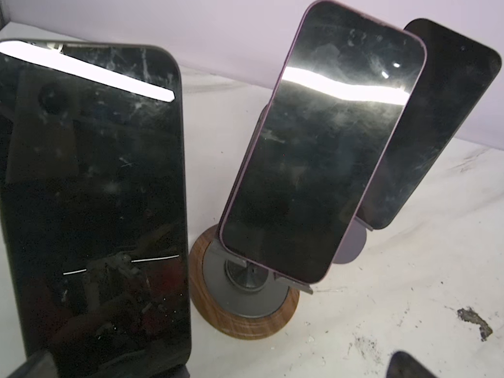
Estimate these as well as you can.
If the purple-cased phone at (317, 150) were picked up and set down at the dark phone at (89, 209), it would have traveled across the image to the left.
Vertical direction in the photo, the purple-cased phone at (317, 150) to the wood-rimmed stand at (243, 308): down.
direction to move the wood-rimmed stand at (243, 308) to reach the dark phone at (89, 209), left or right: left
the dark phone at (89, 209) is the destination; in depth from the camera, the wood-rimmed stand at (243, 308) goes closer
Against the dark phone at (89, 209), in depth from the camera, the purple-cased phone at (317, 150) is farther.
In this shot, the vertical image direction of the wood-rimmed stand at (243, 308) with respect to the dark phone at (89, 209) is down.
